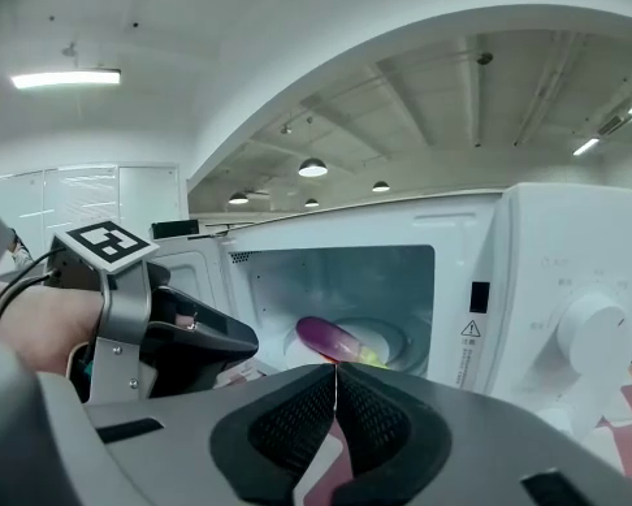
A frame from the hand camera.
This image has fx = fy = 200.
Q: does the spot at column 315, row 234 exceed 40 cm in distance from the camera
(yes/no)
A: No.
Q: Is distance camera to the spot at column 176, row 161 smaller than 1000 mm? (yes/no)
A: No.
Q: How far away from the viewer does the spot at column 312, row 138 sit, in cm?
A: About 400.2 cm.
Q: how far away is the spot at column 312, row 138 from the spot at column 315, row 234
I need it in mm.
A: About 4557 mm.
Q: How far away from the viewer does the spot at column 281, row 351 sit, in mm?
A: About 309 mm.
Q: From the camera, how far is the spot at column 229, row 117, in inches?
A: About 75.5 in.
